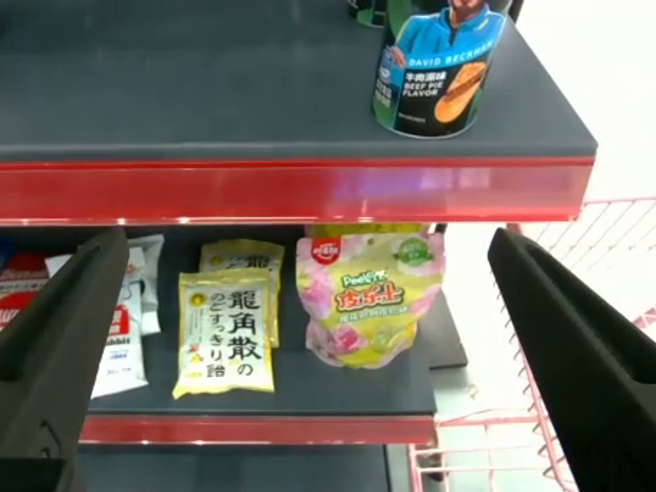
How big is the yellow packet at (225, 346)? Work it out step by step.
Actual size ~ 19.3 cm
Edges: (223, 391), (229, 269)
Size in the image = sqrt((229 - 223)**2 + (391 - 269)**2) = 122 px
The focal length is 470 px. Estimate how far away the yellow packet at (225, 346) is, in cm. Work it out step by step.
Depth = focal length * actual size / size in the image = 470 * 19.3 / 122 = 74.4 cm
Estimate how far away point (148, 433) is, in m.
0.662
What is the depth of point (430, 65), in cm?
26.2
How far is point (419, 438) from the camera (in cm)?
70.4
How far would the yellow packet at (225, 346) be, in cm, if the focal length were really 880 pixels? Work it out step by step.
Depth = focal length * actual size / size in the image = 880 * 19.3 / 122 = 139.2 cm
